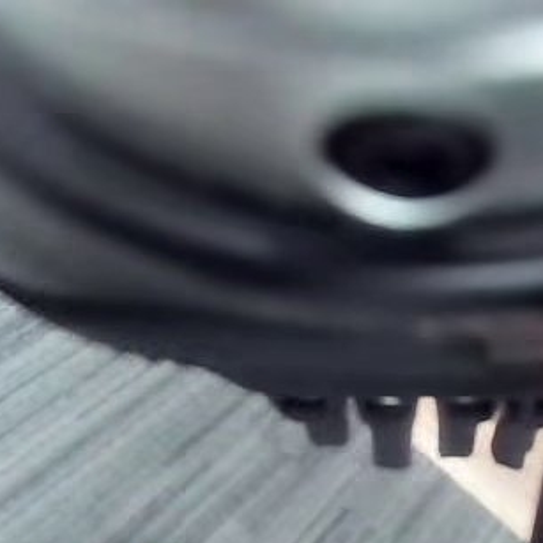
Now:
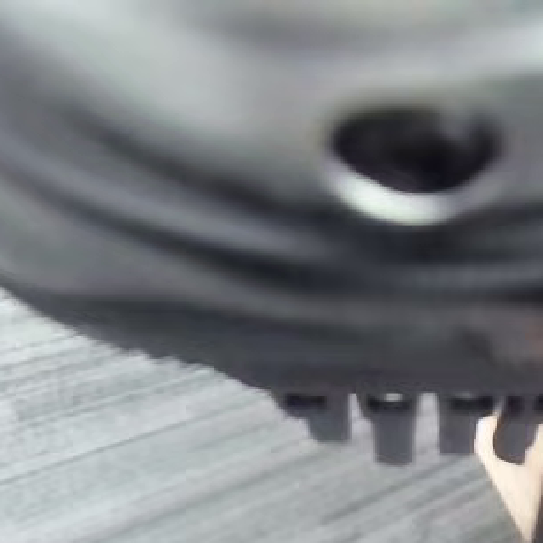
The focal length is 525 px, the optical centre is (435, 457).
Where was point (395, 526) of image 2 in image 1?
[238, 440]
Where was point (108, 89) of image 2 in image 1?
moved
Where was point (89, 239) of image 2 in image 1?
moved
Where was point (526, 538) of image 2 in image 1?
hidden
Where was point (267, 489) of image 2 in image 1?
[85, 451]
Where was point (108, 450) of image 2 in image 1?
out of view
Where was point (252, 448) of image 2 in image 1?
[51, 418]
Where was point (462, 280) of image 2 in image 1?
moved
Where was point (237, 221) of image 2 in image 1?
moved
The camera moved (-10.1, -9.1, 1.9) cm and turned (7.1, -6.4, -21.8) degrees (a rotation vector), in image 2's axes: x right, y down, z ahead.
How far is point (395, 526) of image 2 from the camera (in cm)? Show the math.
Same point in image 1: (238, 440)
Lens distortion: small
With the camera's turn undone = (238, 440) rotated by (-7.1, 6.4, 21.8) degrees = (309, 445)
Shift in x = 309 - 395 = -86 px
Pixels from centre = 309 - 435 = -126 px
Depth = (focal length * move right - pixels from centre * move ahead) / shift = (525 * (-10.1) - (-126) * 1.9) / (-86) = (-5302.5 - (-239.4)) / (-86) = -5063.1 / (-86) = 58.9 cm
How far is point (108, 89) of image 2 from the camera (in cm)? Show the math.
Same point in image 1: it moved, so can't triangulate
Depth by eye ~ 4.0 cm
